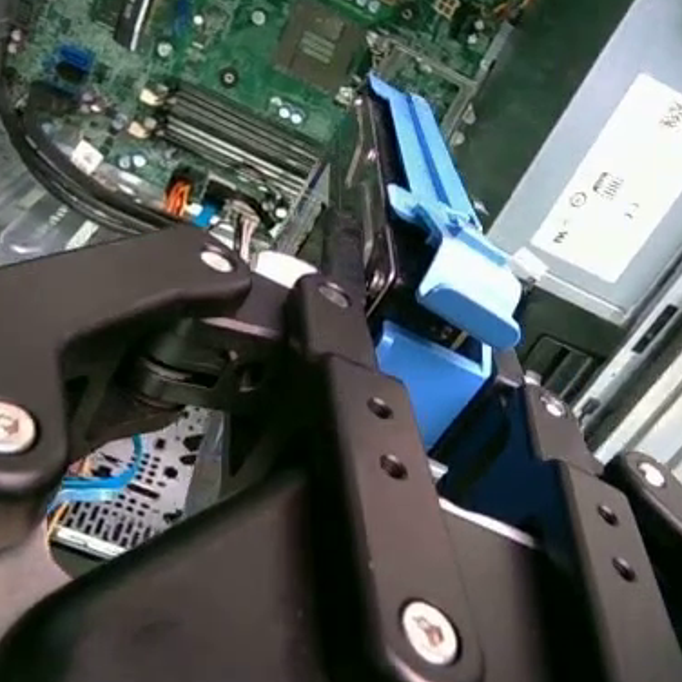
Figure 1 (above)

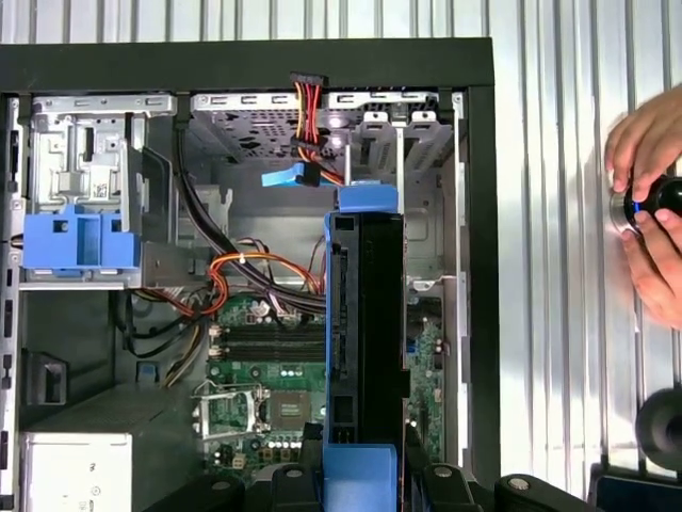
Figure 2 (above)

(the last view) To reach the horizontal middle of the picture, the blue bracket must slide right.
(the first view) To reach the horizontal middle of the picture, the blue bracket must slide left.
